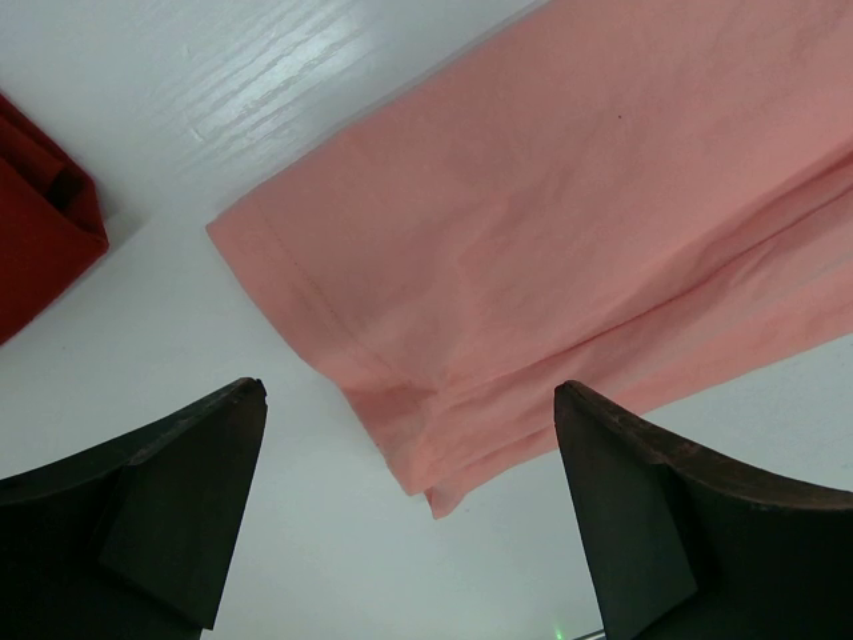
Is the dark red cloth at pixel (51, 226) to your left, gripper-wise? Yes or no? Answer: yes
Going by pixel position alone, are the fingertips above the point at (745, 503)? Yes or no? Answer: yes
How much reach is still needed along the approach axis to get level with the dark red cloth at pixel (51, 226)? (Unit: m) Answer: 0.057 meters
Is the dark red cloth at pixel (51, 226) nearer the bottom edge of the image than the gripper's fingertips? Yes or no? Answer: no
